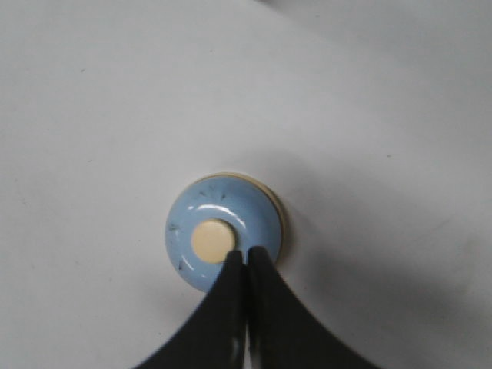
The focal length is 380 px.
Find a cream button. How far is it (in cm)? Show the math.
Position in the image: (212, 237)
Edge pixels: (197, 256), (229, 224)
Span in the image = √((229 − 197)² + (256 − 224)²) = 45 px
Physical span ≈ 2.1 cm
Depth = focal length × physical span / span in the image = 380 × 2.1 / 45 = 17.7 cm
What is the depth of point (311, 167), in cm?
20.8
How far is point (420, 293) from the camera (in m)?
0.20
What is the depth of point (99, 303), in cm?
21.8
